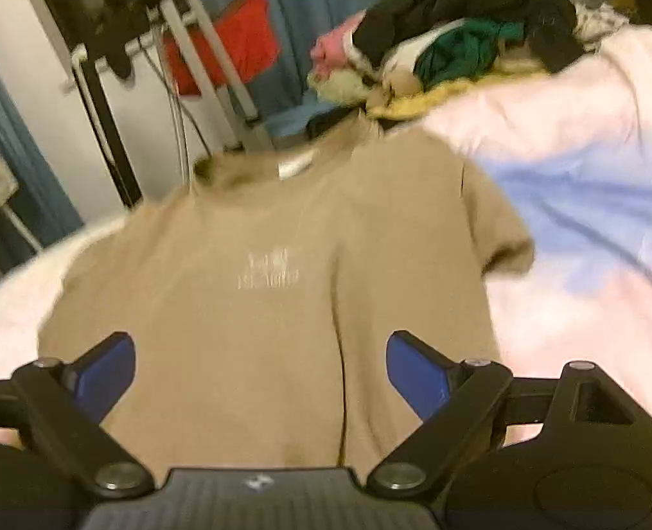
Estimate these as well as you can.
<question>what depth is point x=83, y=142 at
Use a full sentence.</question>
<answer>In this image, the depth of point x=83, y=142 is roughly 171 cm.</answer>
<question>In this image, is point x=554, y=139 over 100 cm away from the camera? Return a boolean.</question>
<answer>False</answer>
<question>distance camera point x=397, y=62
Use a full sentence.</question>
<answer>The estimated depth of point x=397, y=62 from the camera is 109 cm.</answer>
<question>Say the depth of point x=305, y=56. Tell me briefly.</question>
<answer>The depth of point x=305, y=56 is 147 cm.</answer>
